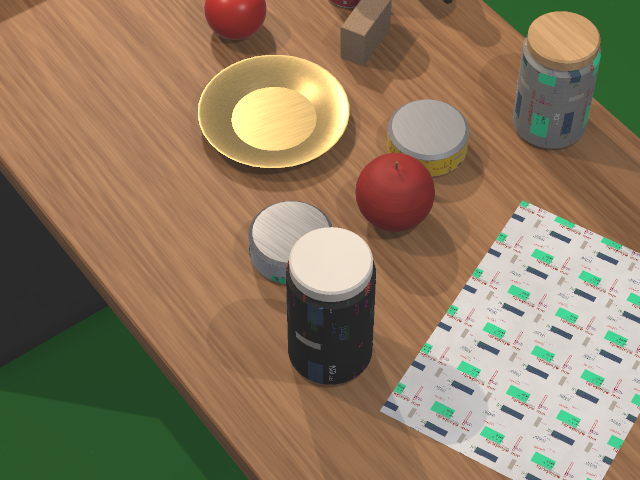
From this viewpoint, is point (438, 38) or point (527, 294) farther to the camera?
point (438, 38)

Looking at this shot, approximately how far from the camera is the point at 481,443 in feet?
4.835

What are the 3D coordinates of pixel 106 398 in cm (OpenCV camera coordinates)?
(-34.8, 25.8, 258.7)

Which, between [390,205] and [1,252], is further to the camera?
[1,252]

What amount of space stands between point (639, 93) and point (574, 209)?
4.643 feet

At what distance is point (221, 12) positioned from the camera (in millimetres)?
1742

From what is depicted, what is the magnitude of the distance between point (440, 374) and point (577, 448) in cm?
14.7

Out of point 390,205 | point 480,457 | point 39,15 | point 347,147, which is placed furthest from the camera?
point 39,15

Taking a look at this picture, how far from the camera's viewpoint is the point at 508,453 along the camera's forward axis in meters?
1.467

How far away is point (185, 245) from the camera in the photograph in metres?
1.613

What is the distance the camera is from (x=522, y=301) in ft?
5.154

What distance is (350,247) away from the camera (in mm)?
1423

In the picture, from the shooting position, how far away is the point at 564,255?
5.266ft

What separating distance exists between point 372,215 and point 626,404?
1.015 feet

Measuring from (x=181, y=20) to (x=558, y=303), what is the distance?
555 mm

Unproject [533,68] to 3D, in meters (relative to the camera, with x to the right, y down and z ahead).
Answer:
(0.216, -0.173, 1.607)

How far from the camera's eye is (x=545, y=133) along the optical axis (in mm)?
1666
